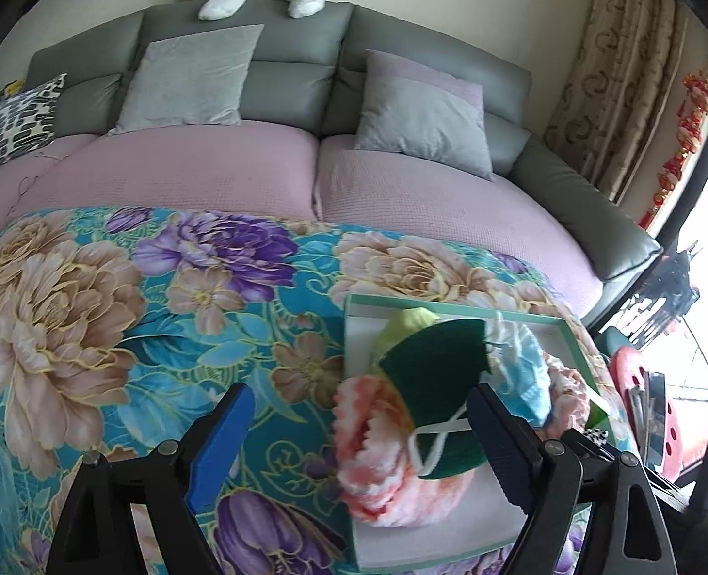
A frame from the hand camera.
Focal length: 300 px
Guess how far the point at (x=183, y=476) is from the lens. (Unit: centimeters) ~5.9 cm
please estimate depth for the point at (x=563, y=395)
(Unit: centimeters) ~19.4 cm
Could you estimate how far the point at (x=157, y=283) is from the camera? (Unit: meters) ~0.260 m
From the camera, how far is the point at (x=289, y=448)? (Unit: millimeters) ~189 mm
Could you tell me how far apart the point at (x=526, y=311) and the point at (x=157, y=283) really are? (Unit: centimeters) ~45.3 cm
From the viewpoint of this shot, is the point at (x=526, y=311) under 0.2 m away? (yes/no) No
